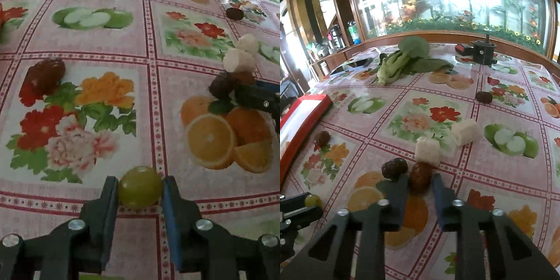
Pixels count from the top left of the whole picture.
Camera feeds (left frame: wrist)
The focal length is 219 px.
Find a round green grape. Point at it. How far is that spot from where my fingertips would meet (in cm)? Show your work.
Where the fingertips would meet: pixel (138, 183), depth ≈ 13.1 cm
Round green grape: pixel (141, 186), depth ≈ 11.0 cm
Ahead = object depth - fingertip depth = 11.0 - 13.1 = -2.1 cm
Right of the fingertips ≈ 0.1 cm
Down from the fingertips ≈ -0.4 cm
Total distance = sqrt(ahead^2 + right^2 + down^2) = sqrt((-2.1)^2 + 0.1^2 + (-0.4)^2) = 2.1 cm
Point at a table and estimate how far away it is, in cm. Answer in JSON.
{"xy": [149, 31], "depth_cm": 21.1}
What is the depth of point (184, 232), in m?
0.075
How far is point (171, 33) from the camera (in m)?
0.217
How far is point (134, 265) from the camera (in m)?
0.107
